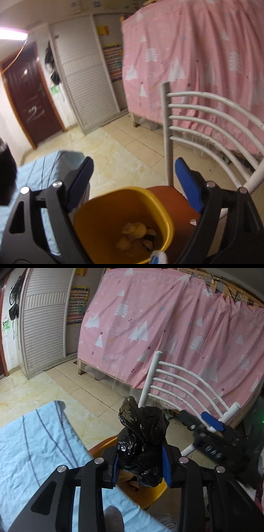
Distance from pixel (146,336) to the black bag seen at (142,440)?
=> ~1153 mm
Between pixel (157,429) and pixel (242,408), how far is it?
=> ~1260 mm
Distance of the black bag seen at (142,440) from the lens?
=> ~94 mm
